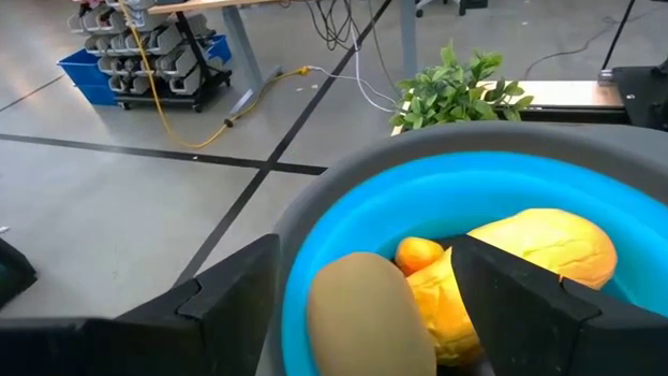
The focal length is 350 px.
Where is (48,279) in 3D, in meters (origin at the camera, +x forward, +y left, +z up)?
(1.686, 1.394, -0.449)

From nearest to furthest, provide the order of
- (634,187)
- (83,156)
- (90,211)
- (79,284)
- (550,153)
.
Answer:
(634,187), (550,153), (79,284), (90,211), (83,156)

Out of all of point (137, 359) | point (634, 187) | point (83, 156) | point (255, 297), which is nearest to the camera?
point (137, 359)

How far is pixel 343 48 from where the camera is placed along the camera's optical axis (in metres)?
2.992

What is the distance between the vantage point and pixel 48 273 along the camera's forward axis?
5.630 ft

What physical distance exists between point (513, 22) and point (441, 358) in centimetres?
338.7

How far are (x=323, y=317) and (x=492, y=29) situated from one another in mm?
3280

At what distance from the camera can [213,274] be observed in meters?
0.076

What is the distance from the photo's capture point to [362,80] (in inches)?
100.54

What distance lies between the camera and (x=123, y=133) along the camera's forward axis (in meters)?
2.621

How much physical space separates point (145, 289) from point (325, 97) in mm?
1643

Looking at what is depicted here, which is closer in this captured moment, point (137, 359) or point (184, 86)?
point (137, 359)

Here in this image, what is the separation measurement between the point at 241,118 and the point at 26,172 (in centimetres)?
158.4

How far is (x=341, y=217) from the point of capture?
200 mm

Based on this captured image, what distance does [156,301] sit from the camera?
65 millimetres

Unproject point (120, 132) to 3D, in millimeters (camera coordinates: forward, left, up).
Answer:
(2646, 1626, 420)

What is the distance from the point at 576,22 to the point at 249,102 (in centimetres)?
260.4

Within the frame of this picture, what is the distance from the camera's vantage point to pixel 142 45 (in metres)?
2.312

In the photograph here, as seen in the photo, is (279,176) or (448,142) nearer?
(448,142)

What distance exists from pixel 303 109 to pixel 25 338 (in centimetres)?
244.9

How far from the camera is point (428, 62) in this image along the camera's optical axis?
8.602 ft

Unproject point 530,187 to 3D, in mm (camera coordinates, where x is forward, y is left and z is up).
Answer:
(193, -111, 0)

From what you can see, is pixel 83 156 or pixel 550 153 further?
pixel 83 156
